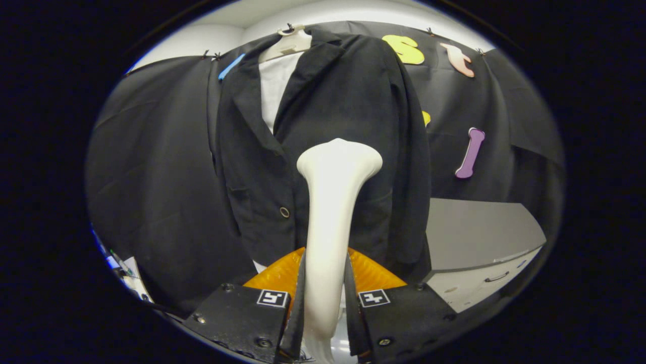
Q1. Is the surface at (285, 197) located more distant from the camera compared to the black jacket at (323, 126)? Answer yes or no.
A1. yes

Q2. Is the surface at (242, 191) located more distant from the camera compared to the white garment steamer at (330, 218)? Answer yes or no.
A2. yes

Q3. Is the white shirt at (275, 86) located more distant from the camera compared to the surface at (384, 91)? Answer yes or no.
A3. yes

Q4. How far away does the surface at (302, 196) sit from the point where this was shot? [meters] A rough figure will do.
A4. 0.26m

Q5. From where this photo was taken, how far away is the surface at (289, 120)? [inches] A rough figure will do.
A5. 9in

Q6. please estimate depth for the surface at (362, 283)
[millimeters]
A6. 82mm

